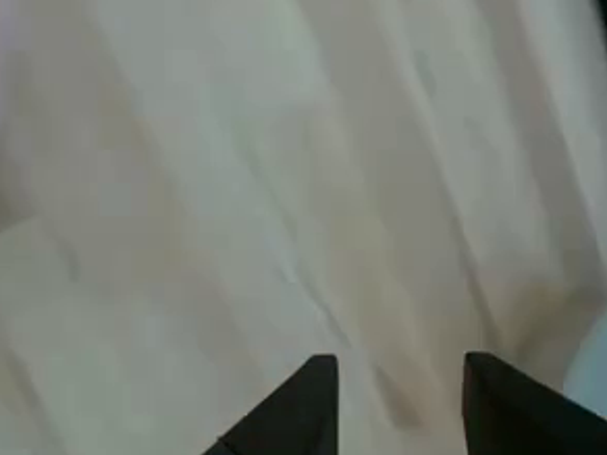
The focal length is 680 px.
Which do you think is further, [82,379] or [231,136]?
[231,136]

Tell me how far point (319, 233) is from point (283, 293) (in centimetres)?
3.4

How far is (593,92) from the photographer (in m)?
0.40

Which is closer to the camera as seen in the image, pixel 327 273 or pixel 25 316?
pixel 25 316

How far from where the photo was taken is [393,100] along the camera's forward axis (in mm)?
345

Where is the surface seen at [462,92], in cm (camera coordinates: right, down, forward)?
(8.6, -7.2, 36.2)

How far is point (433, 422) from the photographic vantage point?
1.171ft

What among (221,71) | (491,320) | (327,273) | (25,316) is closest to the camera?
(25,316)

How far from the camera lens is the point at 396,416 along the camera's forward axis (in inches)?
13.68

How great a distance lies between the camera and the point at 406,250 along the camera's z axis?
349 mm

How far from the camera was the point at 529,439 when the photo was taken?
75 mm

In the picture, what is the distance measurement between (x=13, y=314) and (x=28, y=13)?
121 millimetres

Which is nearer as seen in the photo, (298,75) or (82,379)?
(82,379)

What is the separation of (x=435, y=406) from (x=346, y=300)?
3.19 inches

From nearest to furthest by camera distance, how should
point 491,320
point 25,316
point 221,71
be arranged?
point 25,316 → point 221,71 → point 491,320

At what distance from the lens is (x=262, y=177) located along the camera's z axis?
31.8 cm

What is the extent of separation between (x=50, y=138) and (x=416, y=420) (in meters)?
0.23

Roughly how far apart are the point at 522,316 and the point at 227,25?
225mm

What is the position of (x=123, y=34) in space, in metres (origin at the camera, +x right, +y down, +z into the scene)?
(-0.076, -0.081, 0.293)

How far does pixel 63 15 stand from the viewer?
28.4 cm

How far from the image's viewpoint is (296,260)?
32.4 centimetres

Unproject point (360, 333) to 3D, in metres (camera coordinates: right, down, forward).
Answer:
(0.029, 0.054, 0.339)
